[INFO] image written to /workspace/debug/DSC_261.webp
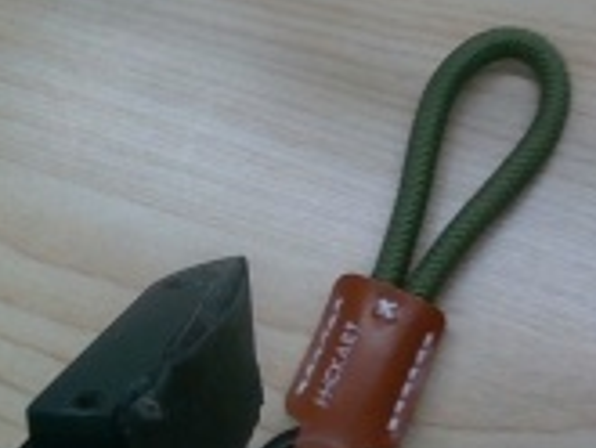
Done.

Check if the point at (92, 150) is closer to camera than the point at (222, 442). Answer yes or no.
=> no
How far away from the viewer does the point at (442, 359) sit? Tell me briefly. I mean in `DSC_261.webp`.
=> 164 mm, roughly.
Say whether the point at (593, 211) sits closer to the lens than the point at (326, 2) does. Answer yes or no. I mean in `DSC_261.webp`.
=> yes
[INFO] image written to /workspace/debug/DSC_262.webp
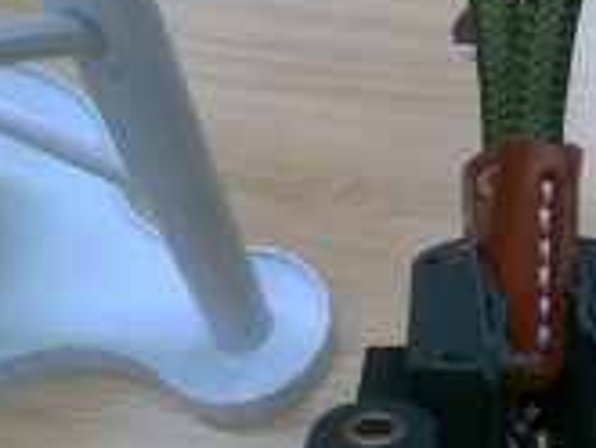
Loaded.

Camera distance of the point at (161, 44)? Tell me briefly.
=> 171 mm.
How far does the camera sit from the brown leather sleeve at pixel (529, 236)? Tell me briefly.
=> That's 92 mm.
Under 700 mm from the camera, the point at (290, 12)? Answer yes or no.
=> yes
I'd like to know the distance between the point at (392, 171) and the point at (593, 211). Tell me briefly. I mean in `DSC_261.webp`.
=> Estimated: 46 mm.
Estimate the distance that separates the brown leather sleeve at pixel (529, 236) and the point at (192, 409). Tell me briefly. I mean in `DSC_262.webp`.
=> Around 181 mm.
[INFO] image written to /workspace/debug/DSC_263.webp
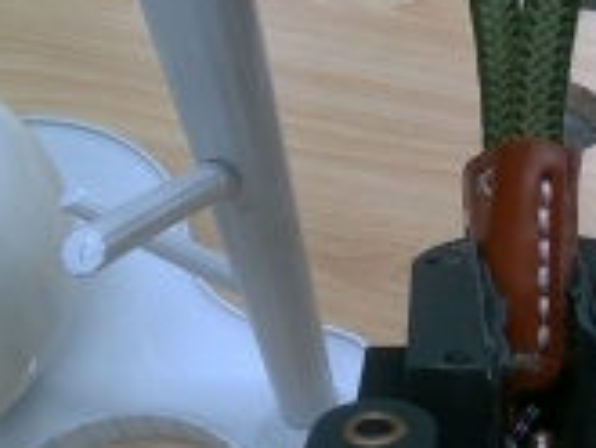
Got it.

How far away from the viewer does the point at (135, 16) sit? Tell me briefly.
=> 438 mm.
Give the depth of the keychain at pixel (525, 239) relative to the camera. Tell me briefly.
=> Roughly 92 mm from the viewpoint.
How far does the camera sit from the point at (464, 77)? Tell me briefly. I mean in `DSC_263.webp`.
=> Around 381 mm.
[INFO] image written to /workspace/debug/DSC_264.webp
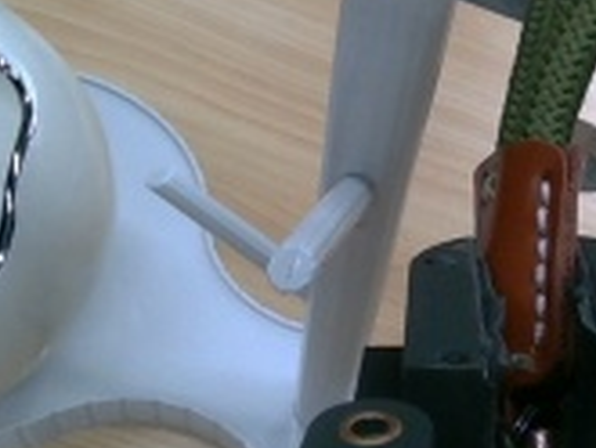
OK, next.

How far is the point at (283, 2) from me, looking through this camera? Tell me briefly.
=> Around 415 mm.
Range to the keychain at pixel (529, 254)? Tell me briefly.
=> It's roughly 93 mm from the lens.
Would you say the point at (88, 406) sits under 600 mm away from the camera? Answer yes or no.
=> yes
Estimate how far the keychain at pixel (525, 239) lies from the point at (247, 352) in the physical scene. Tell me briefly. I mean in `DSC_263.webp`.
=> approx 203 mm
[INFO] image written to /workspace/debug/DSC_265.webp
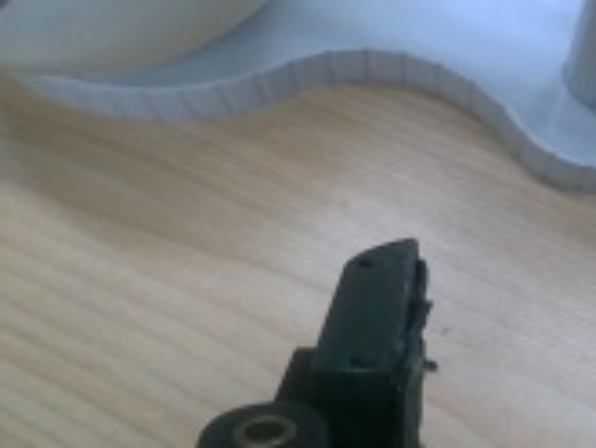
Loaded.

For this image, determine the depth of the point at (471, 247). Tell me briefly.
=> Somewhere near 207 mm.
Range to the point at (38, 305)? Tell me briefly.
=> 224 mm from the camera.
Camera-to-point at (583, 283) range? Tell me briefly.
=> The point at (583, 283) sits about 198 mm away.
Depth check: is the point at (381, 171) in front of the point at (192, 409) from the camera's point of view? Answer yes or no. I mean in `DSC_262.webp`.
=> no
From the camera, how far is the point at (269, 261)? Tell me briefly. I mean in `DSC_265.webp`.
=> Depth: 216 mm.
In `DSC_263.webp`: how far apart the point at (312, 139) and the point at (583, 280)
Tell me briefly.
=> I get 278 mm.
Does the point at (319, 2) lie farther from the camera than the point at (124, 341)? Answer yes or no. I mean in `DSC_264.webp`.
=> yes
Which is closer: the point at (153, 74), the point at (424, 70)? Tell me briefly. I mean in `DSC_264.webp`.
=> The point at (424, 70) is nearer.
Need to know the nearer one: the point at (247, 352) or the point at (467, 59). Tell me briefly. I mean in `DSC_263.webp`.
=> The point at (247, 352) is nearer the lens.
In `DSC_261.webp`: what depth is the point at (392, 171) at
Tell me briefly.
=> It's roughly 178 mm from the lens.
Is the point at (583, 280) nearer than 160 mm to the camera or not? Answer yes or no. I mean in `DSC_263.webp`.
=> yes
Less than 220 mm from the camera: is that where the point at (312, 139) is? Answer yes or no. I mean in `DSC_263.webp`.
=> no
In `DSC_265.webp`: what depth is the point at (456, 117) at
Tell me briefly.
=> 220 mm.
